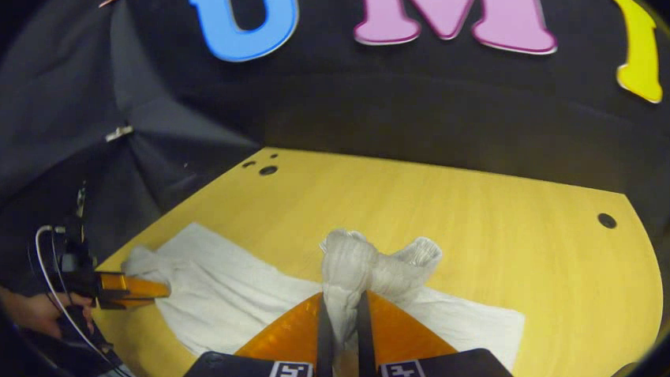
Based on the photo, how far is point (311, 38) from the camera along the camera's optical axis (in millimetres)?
444

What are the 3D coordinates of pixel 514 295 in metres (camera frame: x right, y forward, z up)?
(0.243, 0.252, -0.167)

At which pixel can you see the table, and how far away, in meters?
(507,242), 0.337 meters

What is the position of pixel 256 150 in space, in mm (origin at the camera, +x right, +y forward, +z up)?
(-264, 808, 142)

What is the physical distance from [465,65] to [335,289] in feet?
1.586

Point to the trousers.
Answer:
(357,262)

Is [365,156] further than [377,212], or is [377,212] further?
[365,156]

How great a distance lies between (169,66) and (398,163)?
766 mm

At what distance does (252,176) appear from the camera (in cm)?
67.8

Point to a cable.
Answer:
(53, 291)

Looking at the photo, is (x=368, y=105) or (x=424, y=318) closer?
(x=424, y=318)

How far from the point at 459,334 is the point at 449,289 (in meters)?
0.088

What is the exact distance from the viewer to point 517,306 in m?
0.236

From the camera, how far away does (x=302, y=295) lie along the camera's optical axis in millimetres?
314

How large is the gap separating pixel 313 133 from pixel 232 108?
0.267 metres

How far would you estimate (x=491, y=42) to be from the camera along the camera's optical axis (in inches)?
12.51

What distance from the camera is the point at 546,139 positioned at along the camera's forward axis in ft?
1.263

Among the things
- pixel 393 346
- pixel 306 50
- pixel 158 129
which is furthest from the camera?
pixel 158 129

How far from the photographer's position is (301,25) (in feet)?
1.397

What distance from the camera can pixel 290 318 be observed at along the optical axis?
108mm
